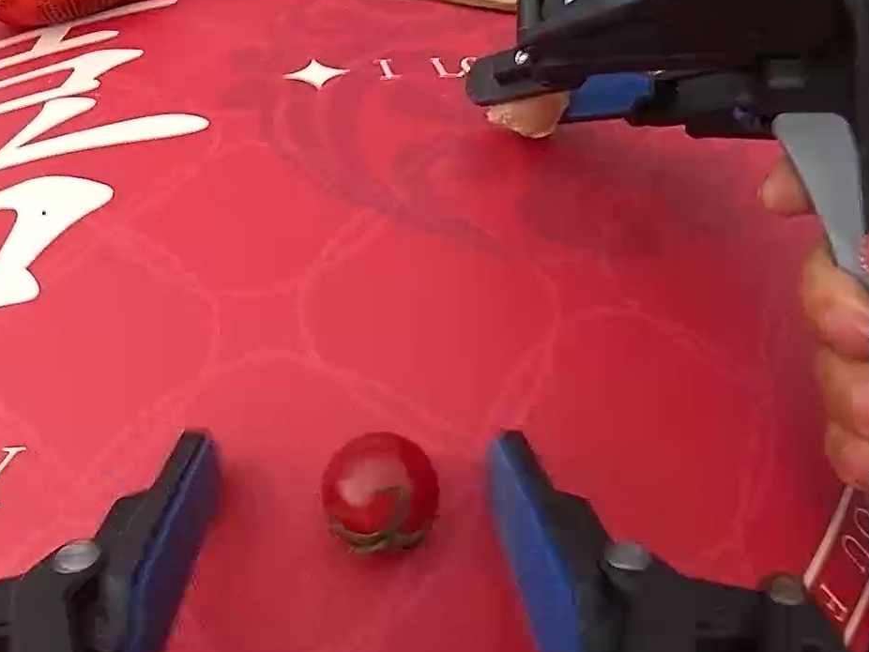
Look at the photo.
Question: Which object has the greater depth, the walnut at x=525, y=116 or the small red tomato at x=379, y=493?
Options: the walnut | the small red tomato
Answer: the walnut

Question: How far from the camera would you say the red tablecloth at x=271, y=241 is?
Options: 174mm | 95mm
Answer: 174mm

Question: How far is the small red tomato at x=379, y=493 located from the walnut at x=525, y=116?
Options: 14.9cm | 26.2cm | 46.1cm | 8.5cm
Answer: 14.9cm

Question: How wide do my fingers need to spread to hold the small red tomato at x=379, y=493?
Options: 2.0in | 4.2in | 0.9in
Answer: 0.9in

